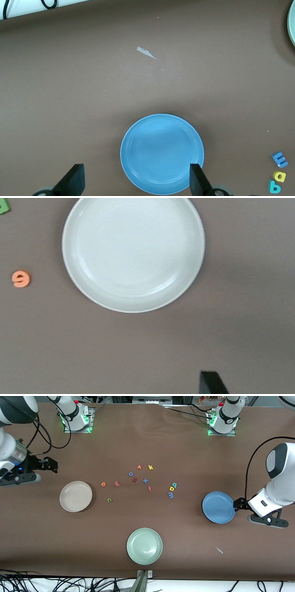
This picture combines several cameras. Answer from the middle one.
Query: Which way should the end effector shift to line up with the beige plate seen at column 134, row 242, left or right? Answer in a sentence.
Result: For alignment with the beige plate seen at column 134, row 242, the direction of travel is right.
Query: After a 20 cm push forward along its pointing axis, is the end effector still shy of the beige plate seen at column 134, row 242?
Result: Yes
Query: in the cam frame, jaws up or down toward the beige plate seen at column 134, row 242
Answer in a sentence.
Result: Per the wrist feed, pointing the jaws at the beige plate seen at column 134, row 242 needs a move up.
